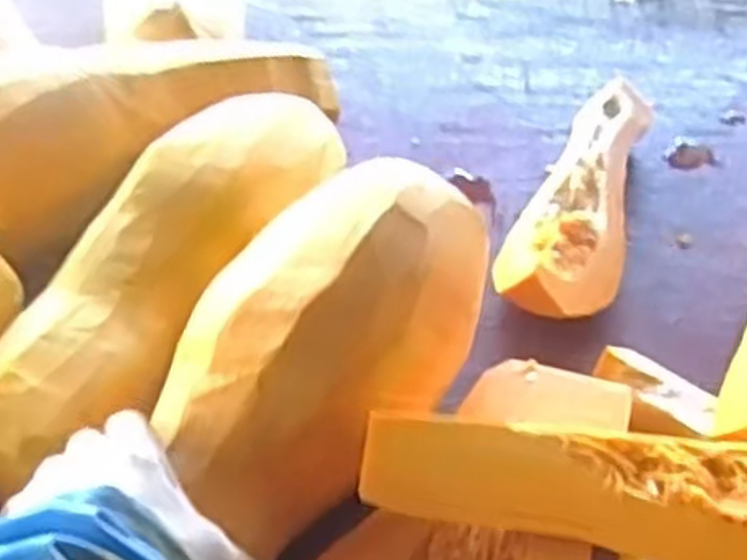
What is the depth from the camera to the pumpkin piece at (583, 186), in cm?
79.0
